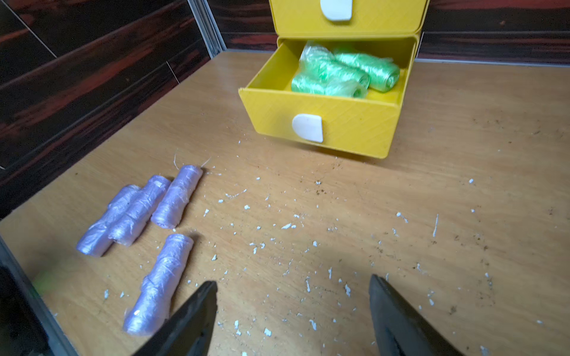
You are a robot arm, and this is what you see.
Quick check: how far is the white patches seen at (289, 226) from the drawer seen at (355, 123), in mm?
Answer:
155
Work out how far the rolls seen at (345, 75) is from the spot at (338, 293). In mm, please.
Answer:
256
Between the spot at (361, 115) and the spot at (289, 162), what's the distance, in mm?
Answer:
172
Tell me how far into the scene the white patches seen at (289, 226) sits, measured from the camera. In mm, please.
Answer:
283
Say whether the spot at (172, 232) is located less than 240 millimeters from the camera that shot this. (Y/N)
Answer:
N
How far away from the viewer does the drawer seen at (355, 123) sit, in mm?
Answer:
210
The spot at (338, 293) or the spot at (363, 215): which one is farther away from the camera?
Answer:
spot at (363, 215)
